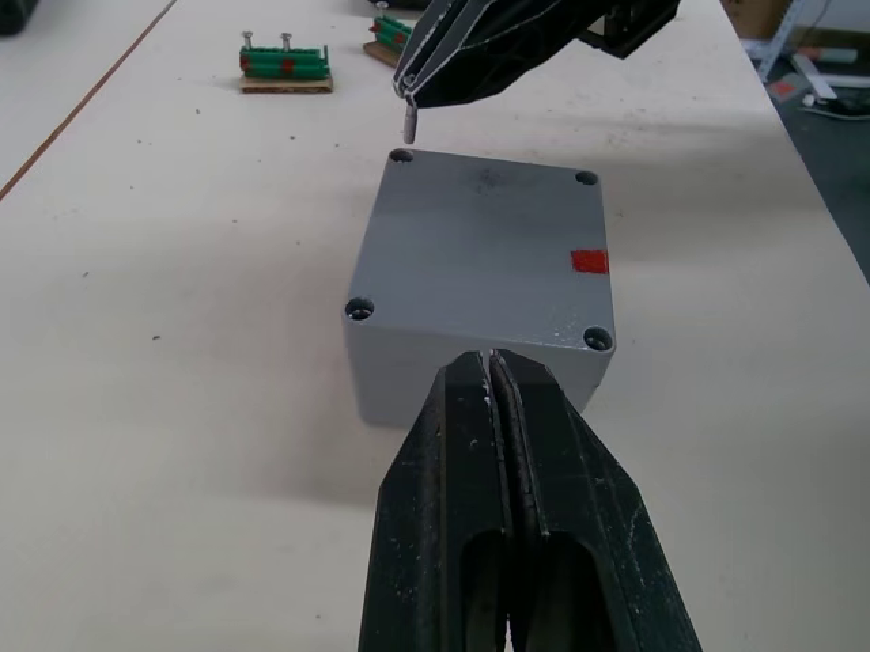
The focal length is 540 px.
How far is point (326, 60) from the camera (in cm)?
29.1
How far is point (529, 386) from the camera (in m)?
0.077
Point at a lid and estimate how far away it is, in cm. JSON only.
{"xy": [487, 251], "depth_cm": 15.3}
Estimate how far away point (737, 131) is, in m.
0.293
